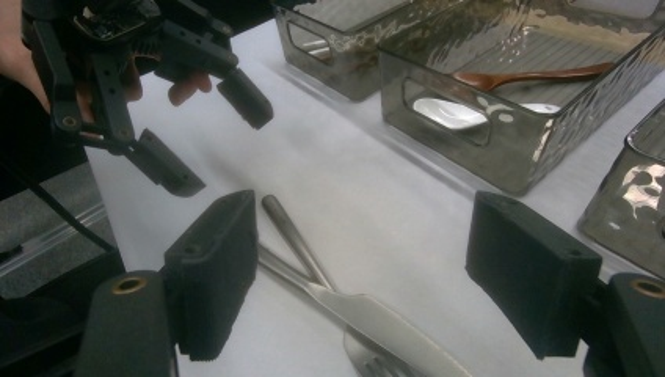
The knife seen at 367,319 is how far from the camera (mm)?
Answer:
Looks like 203 mm.
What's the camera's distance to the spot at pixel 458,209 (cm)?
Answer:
Roughly 25.7 cm from the viewpoint.
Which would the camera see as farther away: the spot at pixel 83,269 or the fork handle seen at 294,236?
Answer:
I'd go with the spot at pixel 83,269.
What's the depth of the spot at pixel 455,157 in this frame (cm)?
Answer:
Roughly 28.2 cm.
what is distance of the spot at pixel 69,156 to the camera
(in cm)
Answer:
Somewhere near 130.8 cm.
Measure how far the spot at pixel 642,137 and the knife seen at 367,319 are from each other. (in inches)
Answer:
roughly 7.6 in
